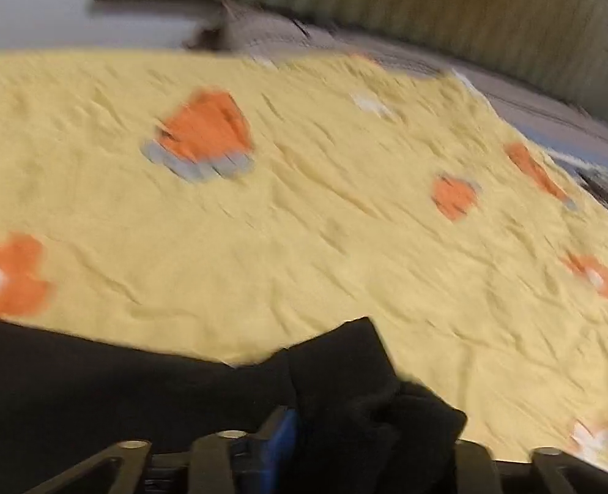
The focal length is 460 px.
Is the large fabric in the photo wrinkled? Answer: Yes, it's wrinkled.
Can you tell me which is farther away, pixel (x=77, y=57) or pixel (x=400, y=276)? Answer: pixel (x=77, y=57)
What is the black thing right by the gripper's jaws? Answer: A piece of black fabric, perhaps a garment
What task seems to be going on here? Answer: The gripper seems to be handling a piece of black cloth, perhaps to fold it or pick it up.
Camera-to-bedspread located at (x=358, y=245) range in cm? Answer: 34.5
